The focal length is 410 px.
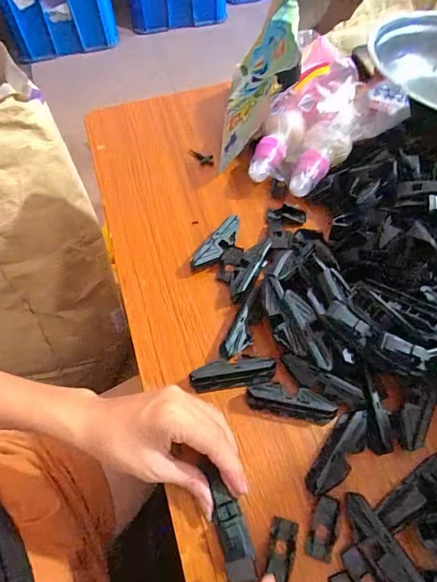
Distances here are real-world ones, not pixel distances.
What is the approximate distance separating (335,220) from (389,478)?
232mm

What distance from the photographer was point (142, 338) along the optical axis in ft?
1.227

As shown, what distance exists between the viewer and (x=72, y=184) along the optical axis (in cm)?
68.7

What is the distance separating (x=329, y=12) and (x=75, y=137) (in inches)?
39.96

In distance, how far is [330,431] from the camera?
327mm

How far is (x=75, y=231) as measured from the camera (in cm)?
71.8

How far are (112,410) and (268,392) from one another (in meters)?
0.121

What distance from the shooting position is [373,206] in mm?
396

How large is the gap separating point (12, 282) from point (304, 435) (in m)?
0.606

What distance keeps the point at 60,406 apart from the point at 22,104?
0.480 meters

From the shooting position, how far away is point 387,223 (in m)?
0.384

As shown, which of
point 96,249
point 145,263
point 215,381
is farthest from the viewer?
point 96,249

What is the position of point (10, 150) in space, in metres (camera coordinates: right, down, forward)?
(-0.303, -0.205, 0.599)

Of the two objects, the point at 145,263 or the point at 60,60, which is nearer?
the point at 145,263

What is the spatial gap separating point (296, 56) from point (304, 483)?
0.393 metres

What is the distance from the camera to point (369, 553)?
281mm

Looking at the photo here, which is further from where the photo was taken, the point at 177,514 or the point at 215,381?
the point at 215,381

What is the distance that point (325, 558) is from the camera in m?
0.285

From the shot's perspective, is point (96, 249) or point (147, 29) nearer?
point (96, 249)

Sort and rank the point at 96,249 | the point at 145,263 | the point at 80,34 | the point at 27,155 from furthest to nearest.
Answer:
1. the point at 80,34
2. the point at 96,249
3. the point at 27,155
4. the point at 145,263

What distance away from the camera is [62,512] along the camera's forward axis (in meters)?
0.405

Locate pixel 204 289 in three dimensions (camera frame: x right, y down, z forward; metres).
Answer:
(-0.014, -0.001, 0.398)

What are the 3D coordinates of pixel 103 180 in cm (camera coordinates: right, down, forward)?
(-13.4, -12.9, 47.9)
